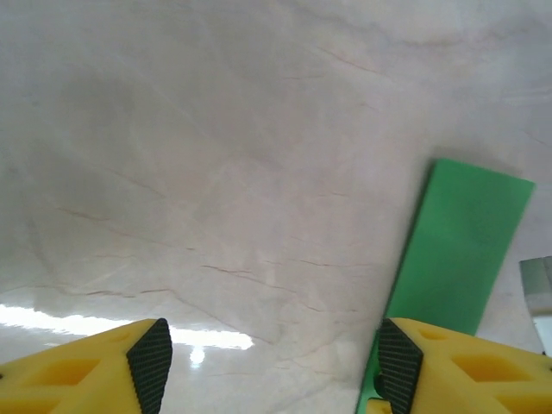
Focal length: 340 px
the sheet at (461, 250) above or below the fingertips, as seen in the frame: Above
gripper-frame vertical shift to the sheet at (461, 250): Down by 0.040 meters
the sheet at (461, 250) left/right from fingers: Right by 0.115 meters
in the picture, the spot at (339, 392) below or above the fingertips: Below
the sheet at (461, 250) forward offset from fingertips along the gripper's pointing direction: 0.103 meters
